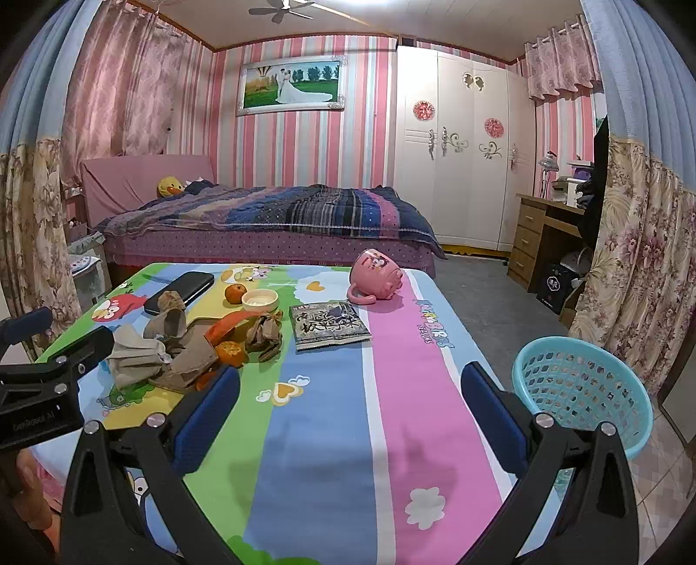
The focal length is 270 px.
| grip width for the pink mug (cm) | 8.7 |
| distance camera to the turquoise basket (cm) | 32.7 |
